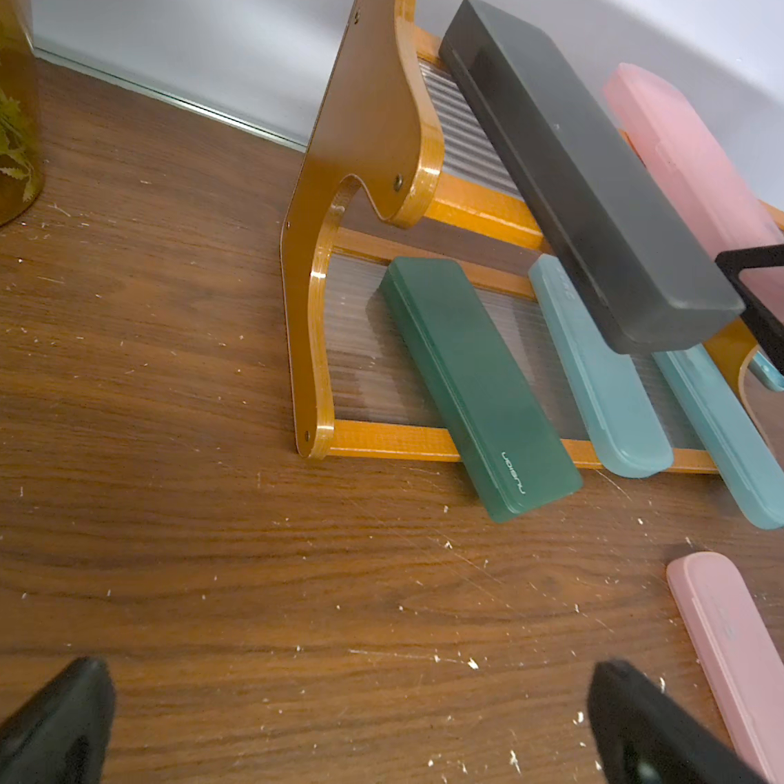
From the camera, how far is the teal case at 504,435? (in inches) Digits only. 12
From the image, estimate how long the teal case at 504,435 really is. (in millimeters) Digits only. 193
